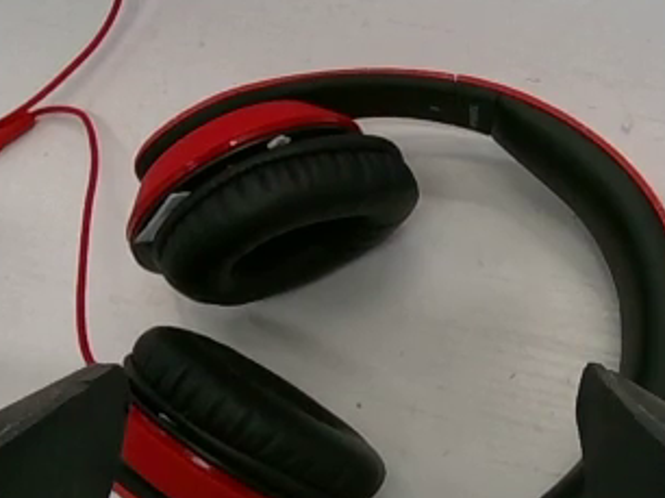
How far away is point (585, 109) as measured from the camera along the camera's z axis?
1.032ft

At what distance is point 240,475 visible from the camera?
228mm

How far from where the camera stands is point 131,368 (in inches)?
9.91

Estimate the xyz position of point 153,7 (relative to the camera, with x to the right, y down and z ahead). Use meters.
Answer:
(-0.078, -0.105, 0.385)

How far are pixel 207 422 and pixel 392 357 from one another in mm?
96

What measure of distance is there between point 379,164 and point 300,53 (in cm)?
11.0

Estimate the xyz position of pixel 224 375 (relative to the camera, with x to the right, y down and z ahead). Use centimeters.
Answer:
(-2.9, 3.5, 23.6)

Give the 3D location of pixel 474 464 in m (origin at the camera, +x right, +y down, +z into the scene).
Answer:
(0.049, 0.074, 0.288)

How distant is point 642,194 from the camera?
261 mm

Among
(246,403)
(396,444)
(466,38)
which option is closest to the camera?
(246,403)

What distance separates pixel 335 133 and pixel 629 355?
115 millimetres

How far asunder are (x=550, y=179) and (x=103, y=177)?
18.9cm

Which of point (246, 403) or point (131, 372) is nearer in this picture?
point (246, 403)

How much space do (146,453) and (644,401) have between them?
5.99 inches

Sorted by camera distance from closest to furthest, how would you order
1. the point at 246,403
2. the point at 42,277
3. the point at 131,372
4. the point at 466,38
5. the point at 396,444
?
the point at 246,403, the point at 131,372, the point at 396,444, the point at 466,38, the point at 42,277

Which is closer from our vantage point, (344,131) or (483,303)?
(344,131)

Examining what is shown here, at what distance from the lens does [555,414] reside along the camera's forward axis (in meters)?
0.285

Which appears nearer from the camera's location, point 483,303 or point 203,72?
point 483,303

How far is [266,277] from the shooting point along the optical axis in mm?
293

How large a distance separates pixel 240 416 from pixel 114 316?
0.133 metres

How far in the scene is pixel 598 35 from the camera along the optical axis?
32.2 centimetres

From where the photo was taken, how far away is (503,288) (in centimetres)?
30.3

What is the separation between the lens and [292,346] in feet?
1.049
